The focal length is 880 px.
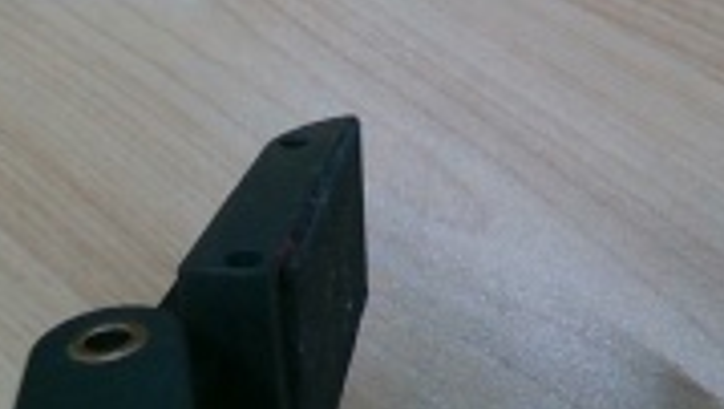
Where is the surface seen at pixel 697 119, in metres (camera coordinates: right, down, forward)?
(0.055, -0.014, 0.137)

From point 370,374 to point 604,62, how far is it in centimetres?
6.7

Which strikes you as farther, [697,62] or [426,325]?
[697,62]

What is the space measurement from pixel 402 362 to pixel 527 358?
1.7 cm

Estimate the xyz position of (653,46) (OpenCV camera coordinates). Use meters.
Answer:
(0.051, -0.027, 0.146)

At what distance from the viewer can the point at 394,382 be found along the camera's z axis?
0.383 ft

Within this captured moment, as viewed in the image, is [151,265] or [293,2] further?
[293,2]

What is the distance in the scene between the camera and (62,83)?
150mm

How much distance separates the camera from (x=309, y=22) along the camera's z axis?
154 mm

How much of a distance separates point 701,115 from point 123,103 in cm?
9.3

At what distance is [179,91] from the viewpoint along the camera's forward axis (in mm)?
147

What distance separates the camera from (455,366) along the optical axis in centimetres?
11.7

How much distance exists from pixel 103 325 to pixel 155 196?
0.07 m

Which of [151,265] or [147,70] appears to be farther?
[147,70]

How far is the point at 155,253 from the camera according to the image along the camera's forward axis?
5.14 inches

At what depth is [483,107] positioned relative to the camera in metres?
0.14

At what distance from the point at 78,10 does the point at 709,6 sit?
112mm

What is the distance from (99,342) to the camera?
0.235ft

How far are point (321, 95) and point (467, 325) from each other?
0.05 meters

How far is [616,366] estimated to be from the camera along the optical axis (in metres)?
0.12

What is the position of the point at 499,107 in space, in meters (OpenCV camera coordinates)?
(0.023, -0.016, 0.141)
